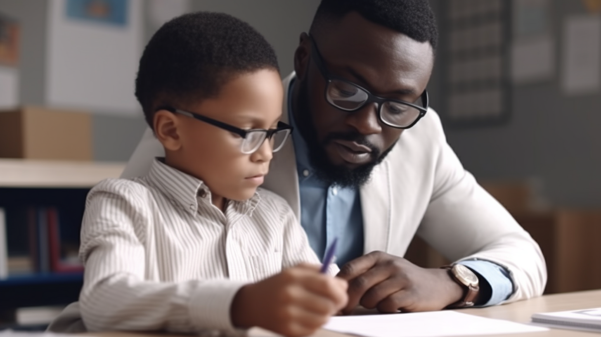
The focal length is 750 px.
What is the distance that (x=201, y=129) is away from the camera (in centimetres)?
101

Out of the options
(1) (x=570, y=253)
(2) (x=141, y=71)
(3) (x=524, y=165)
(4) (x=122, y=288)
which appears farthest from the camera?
(3) (x=524, y=165)

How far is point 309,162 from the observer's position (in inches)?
55.2

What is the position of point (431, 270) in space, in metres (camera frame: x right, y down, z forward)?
(0.21, 0.16, 1.19)

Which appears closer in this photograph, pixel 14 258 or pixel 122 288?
pixel 122 288

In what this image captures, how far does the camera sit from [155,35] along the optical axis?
109 centimetres

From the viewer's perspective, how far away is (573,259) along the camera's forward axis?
2.93 m

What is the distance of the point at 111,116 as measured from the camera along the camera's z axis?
10.5 ft

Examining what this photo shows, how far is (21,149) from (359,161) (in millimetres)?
1480

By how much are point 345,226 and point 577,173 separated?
7.07 feet

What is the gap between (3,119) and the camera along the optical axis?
242 cm

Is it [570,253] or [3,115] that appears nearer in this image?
[3,115]

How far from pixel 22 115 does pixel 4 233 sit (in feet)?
1.25

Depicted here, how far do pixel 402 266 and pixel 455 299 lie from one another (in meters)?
0.11

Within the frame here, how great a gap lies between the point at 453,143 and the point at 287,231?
9.62 feet

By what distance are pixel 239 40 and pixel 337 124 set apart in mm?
296

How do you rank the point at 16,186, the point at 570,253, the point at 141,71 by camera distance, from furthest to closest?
the point at 570,253, the point at 16,186, the point at 141,71

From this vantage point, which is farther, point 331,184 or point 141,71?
point 331,184

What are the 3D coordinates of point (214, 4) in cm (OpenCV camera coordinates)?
(-40, -76, 349)

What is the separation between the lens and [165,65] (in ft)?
3.42

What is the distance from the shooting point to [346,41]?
1282 millimetres

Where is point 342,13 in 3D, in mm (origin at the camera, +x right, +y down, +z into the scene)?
(74, -273, 1324)

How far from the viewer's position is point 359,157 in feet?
4.19
